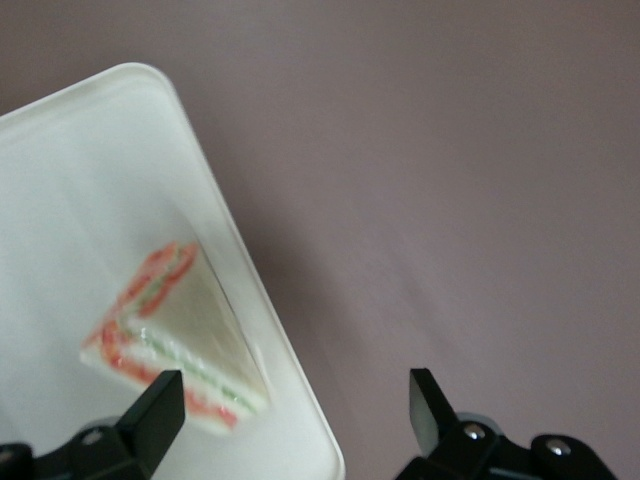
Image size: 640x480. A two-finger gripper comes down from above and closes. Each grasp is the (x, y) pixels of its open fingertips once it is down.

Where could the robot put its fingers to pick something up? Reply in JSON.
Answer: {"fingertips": [[120, 284], [172, 377]]}

